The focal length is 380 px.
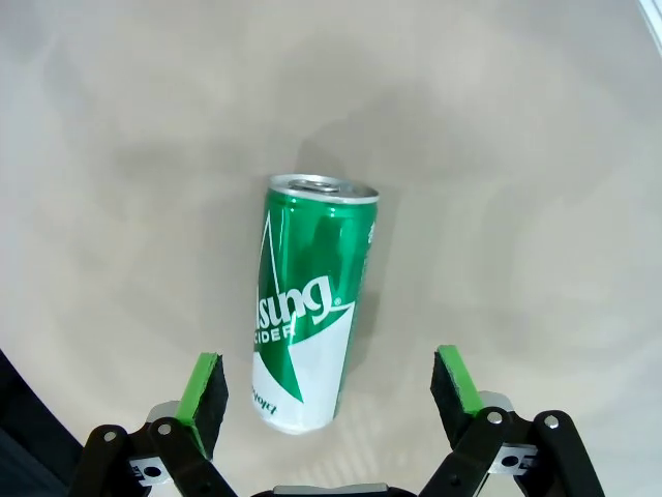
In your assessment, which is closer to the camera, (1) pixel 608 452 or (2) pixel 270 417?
(2) pixel 270 417

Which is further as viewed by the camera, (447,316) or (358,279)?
(447,316)

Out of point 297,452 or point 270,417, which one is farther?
point 297,452

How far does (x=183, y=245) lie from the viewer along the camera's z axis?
20.8 cm

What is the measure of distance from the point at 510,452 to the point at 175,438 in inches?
3.65

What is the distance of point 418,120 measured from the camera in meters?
0.177

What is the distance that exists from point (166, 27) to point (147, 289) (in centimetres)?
15.8

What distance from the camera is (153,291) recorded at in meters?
0.220

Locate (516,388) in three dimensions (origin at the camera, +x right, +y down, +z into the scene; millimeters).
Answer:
(131, 94, 231)

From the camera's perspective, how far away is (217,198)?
197 millimetres

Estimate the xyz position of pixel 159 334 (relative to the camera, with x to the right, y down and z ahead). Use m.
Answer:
(-0.114, 0.054, 0.230)

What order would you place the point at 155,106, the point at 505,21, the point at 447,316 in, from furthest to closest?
1. the point at 447,316
2. the point at 155,106
3. the point at 505,21

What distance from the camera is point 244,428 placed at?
0.835ft

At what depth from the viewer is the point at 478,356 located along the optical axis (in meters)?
0.222

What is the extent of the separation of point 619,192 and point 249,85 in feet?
0.733

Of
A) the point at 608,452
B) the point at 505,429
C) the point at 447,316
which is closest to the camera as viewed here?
the point at 505,429

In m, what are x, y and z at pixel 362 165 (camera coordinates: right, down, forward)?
(0.016, -0.045, 0.187)

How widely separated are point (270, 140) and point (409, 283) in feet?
0.354

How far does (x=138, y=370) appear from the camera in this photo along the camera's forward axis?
24.4 centimetres

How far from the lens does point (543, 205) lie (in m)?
0.187

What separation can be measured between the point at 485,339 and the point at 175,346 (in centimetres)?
20.2

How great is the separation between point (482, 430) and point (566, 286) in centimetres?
15.9

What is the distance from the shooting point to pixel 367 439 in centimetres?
25.1
